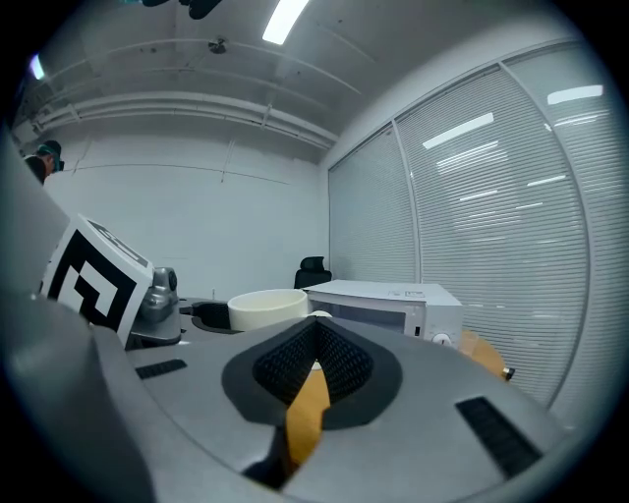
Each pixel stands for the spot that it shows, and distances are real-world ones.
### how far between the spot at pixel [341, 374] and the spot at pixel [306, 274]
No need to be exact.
1769 mm

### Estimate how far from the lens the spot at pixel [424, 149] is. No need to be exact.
880 mm

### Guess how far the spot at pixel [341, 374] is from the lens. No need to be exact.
73 mm

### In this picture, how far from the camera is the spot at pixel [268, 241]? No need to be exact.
1846 mm

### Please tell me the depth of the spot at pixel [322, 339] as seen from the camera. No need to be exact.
96 mm

